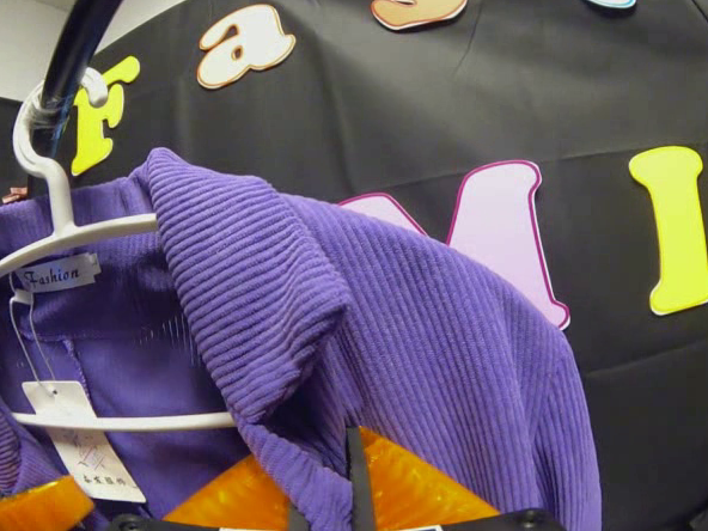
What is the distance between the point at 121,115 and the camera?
72.3cm

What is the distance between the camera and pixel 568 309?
0.501 meters

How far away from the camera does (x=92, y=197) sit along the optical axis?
0.449 feet

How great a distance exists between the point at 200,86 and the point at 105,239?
71.0 centimetres

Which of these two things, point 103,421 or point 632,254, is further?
point 632,254

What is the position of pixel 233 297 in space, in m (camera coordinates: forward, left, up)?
(0.105, 0.034, -0.010)

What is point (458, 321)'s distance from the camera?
0.384 feet

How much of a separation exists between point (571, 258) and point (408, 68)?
43.9 cm

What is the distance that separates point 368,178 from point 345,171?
0.139 feet

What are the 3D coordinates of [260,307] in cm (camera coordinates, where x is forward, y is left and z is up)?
(10.5, 2.6, -1.4)

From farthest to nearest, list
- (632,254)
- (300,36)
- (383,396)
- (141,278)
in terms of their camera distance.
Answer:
(300,36)
(632,254)
(141,278)
(383,396)

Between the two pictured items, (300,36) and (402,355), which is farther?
(300,36)

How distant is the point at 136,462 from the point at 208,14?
3.239 ft

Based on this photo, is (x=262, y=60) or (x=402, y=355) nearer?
(x=402, y=355)

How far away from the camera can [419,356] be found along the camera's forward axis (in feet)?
0.383

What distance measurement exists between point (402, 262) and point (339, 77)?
24.05 inches

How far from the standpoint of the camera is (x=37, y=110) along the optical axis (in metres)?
0.118

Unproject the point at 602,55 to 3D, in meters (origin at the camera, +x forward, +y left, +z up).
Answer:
(0.479, -0.460, 0.419)

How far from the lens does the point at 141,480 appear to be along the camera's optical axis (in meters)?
0.139

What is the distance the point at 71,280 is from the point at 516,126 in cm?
60.6

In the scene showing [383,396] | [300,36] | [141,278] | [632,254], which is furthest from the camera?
[300,36]

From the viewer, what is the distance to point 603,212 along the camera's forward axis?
487 millimetres

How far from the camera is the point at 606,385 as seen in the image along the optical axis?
0.481m
